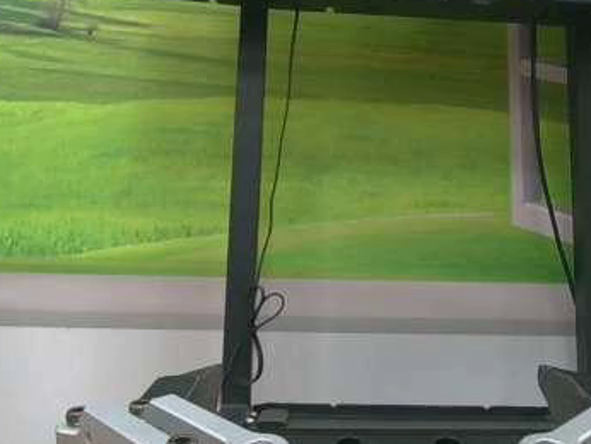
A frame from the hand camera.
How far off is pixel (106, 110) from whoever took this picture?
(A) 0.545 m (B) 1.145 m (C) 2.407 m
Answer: (B) 1.145 m
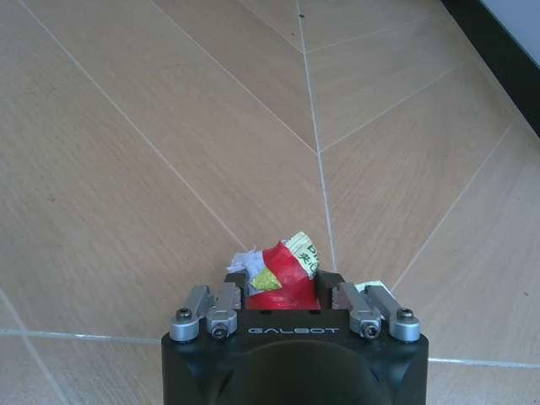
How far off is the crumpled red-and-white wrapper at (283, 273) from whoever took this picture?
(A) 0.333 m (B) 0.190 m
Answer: (B) 0.190 m
